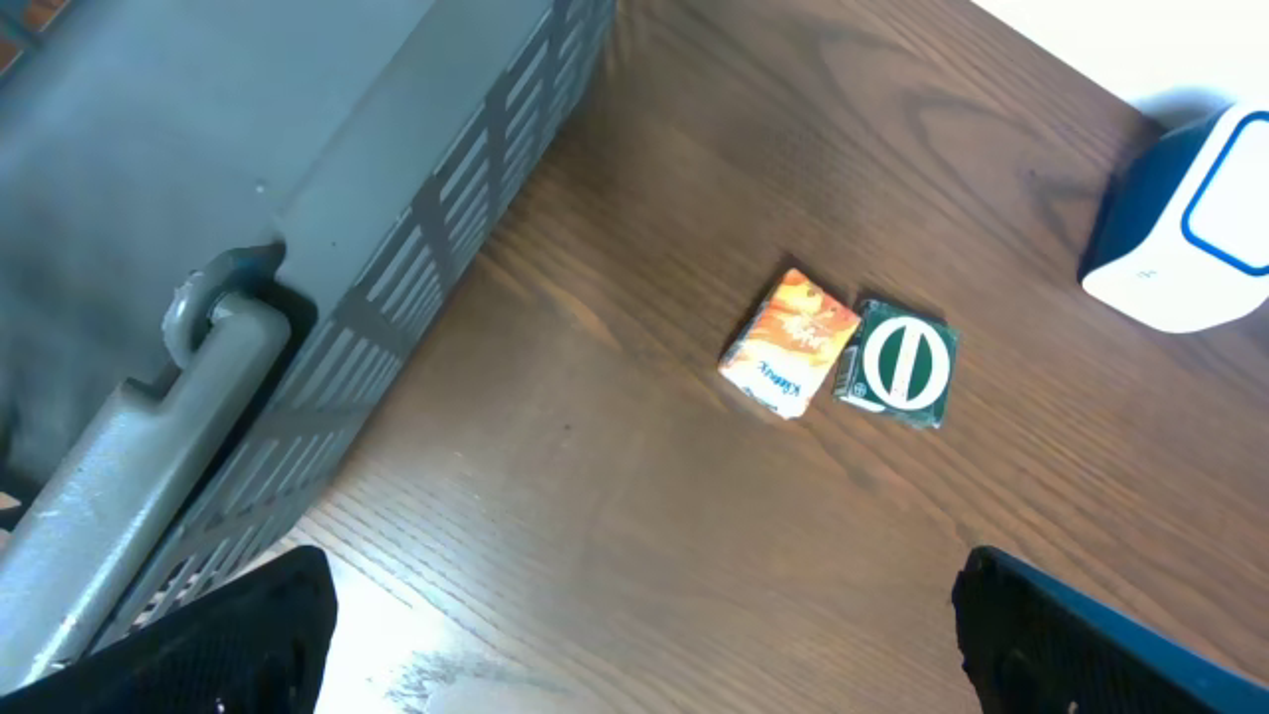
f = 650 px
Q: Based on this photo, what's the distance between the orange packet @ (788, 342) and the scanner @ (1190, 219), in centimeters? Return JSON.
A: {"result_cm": 25.9}
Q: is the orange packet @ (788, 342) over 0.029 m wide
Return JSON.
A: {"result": true}
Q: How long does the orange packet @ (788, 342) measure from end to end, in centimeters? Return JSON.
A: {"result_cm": 7.6}
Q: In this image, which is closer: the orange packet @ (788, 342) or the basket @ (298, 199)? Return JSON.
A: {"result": "basket"}
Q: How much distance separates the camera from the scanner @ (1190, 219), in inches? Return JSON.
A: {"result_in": 15.2}
